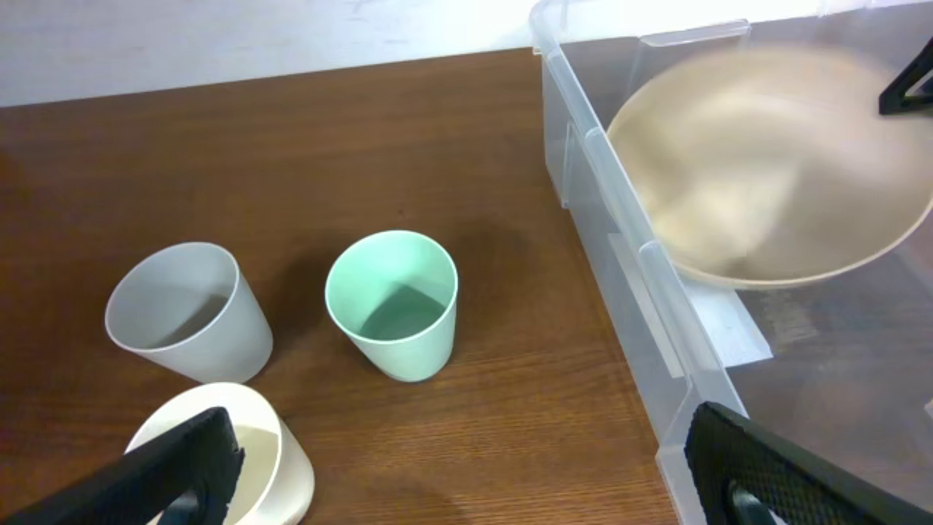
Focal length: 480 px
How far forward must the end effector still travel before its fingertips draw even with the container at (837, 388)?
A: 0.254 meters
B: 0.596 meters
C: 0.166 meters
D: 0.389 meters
C: 0.166 meters
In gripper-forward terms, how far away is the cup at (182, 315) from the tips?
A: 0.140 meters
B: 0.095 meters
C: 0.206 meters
C: 0.206 meters
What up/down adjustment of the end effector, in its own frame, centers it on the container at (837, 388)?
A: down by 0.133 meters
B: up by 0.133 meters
A: down by 0.133 meters
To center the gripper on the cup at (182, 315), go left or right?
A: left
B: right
A: left
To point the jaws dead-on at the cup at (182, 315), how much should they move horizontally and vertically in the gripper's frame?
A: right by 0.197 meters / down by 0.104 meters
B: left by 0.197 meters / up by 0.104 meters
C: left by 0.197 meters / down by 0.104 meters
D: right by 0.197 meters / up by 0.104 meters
C: left by 0.197 meters / down by 0.104 meters
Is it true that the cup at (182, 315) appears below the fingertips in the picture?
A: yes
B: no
B: no
